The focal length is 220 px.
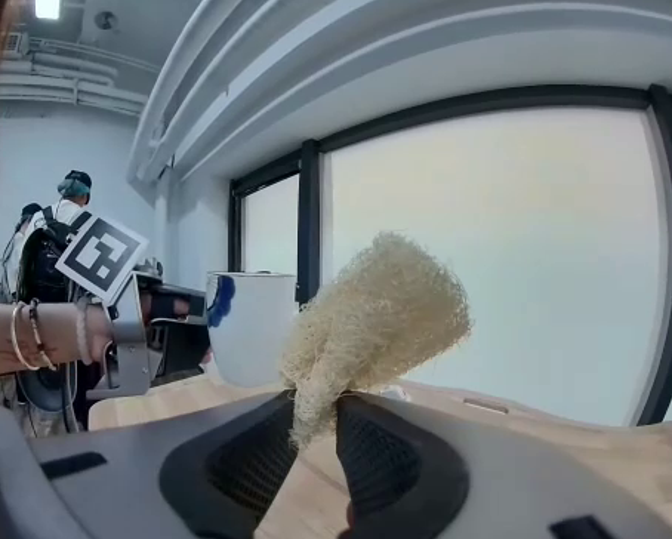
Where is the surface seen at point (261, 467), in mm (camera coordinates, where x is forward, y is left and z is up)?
(68, 29, -80)

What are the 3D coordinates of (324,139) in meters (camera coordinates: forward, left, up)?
(1.197, 0.054, 0.748)

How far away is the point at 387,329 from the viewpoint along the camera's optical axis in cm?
9.9

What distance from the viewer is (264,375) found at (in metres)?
0.163

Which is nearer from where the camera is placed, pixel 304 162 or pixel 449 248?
pixel 449 248

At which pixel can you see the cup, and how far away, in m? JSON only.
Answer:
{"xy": [250, 325], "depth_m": 0.154}

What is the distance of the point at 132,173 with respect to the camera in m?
1.661

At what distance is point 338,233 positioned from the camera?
1224 millimetres

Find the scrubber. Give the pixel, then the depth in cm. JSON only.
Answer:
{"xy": [376, 313], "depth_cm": 9.8}

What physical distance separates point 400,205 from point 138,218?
240.9 cm

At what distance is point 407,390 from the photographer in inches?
22.29

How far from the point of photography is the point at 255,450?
66mm

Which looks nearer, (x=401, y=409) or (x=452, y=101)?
(x=401, y=409)

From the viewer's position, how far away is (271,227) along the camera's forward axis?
153.8 cm

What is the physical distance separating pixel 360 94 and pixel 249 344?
1.042 metres

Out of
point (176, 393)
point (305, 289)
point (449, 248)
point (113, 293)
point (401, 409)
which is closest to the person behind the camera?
point (401, 409)

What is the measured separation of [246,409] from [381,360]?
6.3 cm

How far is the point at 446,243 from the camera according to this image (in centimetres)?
88.2

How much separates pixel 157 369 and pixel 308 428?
0.540ft
